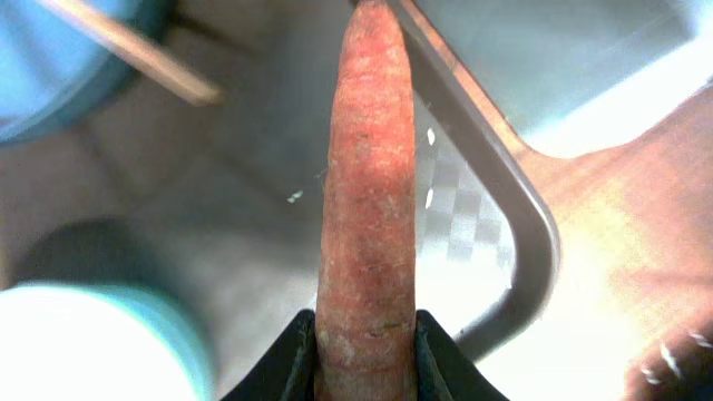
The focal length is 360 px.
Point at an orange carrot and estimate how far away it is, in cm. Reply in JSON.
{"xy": [364, 167], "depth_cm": 8.7}
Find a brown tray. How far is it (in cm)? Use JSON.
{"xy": [533, 227], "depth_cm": 16.9}
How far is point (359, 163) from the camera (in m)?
0.09
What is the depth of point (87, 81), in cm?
13.8
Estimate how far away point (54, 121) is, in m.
0.15
